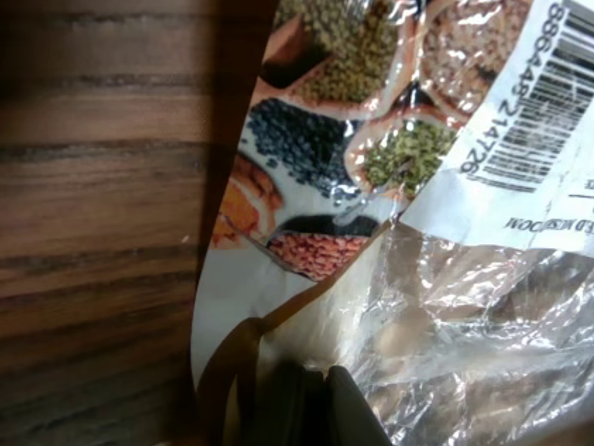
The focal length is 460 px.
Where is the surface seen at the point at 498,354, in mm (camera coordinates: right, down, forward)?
(55, 36, 121)

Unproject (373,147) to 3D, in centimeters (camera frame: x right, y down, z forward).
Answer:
(1.3, -1.3, 7.6)

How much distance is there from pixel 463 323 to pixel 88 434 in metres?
0.083

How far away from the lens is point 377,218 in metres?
0.085

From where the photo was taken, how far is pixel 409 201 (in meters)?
0.088

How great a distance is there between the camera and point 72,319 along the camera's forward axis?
0.203 feet

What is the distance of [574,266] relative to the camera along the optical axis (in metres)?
0.122

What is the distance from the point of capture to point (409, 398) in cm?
11.4

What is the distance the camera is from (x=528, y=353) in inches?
4.98

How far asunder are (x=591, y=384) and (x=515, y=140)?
0.101 metres

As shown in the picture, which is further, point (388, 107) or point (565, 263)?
point (565, 263)

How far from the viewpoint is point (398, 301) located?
0.099m

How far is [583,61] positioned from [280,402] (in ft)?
0.290

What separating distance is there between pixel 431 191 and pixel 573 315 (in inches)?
2.91

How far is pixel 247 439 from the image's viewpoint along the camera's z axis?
6.3 centimetres

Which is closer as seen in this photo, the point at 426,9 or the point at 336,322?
the point at 426,9

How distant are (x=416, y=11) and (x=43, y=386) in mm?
77

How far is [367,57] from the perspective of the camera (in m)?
0.068

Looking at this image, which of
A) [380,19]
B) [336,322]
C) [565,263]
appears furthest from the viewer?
[565,263]

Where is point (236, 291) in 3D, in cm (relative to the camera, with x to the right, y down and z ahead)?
(-1.0, 1.1, 7.6)

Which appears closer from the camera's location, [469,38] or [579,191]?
[469,38]

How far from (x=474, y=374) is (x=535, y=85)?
0.076 meters

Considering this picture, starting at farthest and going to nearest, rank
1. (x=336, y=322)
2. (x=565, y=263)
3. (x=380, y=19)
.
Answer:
(x=565, y=263)
(x=336, y=322)
(x=380, y=19)
